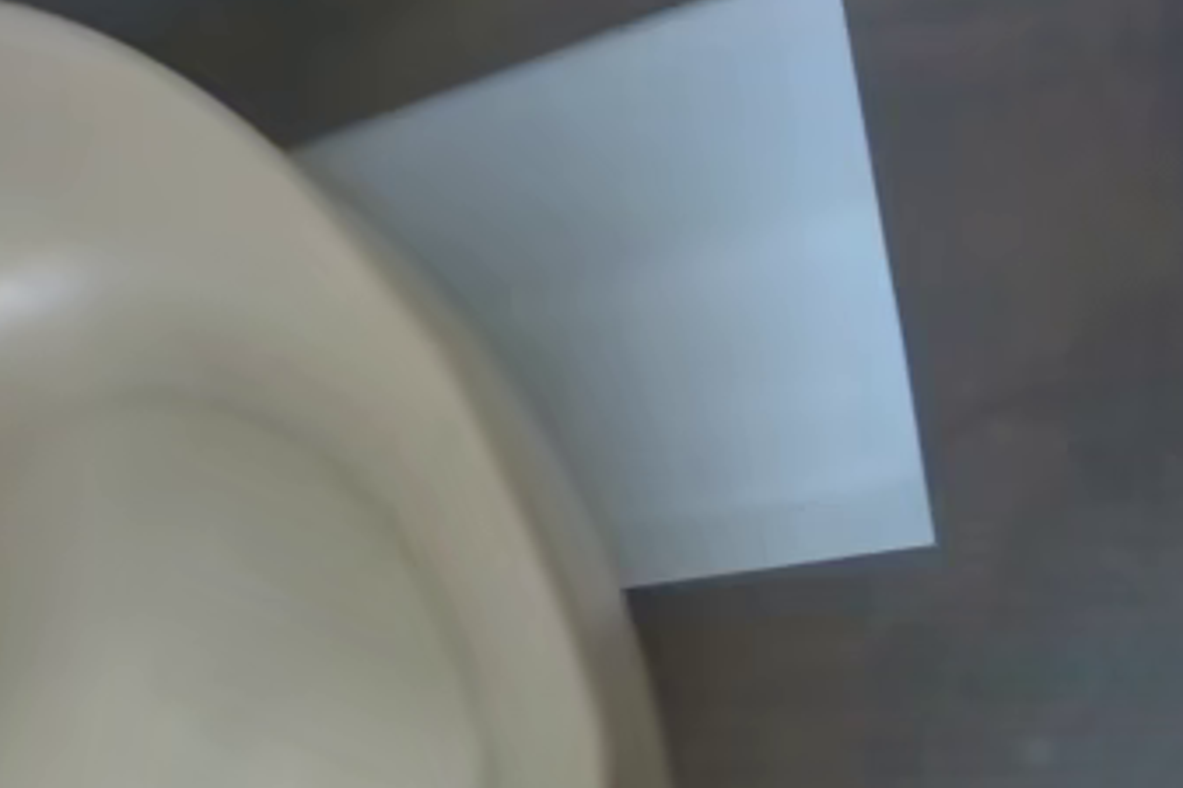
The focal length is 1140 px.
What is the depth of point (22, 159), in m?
0.161
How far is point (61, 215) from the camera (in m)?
0.168
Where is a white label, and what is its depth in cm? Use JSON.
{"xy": [656, 281], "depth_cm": 15.3}
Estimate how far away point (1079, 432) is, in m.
0.135
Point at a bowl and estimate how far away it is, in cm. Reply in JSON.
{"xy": [26, 667], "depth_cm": 20.1}
